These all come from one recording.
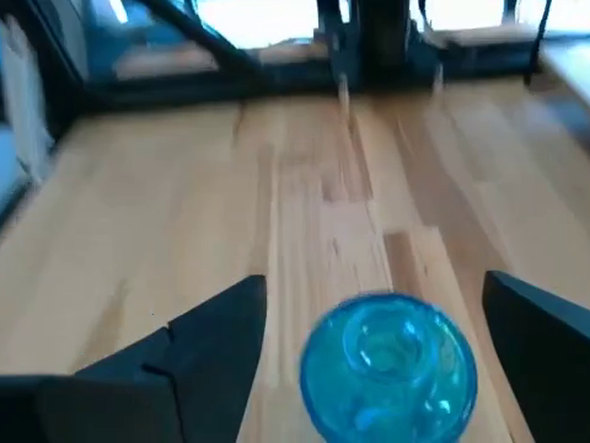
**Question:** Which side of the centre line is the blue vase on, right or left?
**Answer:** right

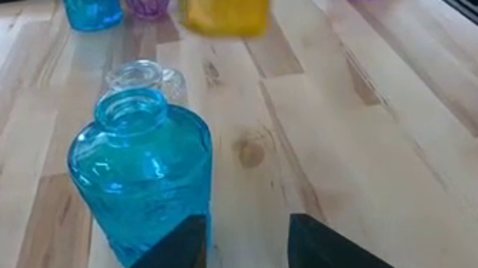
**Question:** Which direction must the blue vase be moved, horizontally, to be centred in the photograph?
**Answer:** right

